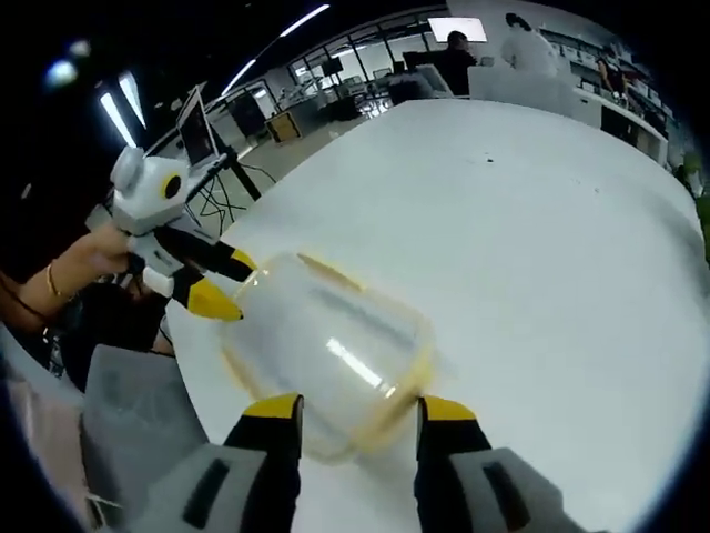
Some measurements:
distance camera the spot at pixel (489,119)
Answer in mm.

455 mm

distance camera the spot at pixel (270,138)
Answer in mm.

4543 mm

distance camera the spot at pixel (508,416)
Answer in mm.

130 mm

